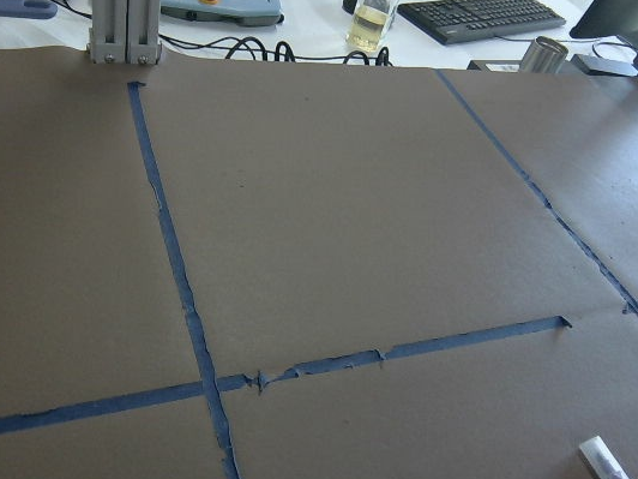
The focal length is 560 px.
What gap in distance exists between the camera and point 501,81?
2.583 feet

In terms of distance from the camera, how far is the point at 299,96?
618mm

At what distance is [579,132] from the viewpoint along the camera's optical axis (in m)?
0.737

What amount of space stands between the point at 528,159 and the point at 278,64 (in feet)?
1.014

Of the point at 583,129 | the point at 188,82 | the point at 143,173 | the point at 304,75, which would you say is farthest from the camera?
the point at 583,129

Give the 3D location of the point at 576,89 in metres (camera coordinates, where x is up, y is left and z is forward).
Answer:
(0.219, -0.375, 0.835)

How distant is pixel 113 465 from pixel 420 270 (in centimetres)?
28.3

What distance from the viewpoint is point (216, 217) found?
45.5 centimetres

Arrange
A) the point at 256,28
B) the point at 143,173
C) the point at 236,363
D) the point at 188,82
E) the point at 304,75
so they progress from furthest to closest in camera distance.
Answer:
the point at 256,28, the point at 304,75, the point at 188,82, the point at 143,173, the point at 236,363

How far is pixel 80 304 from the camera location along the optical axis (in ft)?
1.201

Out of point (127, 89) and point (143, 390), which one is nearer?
point (143, 390)

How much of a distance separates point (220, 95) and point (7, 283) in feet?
0.986

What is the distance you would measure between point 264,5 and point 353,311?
677 millimetres

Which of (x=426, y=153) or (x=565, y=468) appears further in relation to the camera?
(x=426, y=153)

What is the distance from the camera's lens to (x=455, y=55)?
3.401 ft

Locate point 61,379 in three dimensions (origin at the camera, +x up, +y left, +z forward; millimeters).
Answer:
(-84, 154, 327)

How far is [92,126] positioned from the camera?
0.493 m

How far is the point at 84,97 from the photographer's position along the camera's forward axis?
0.519 meters

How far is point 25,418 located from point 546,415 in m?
0.344

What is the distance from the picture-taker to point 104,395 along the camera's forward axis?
32.7cm

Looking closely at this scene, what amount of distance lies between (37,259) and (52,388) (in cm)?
10.2

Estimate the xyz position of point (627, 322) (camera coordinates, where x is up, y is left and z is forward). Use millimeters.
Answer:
(-73, -271, 501)

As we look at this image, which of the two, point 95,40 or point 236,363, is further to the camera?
point 95,40
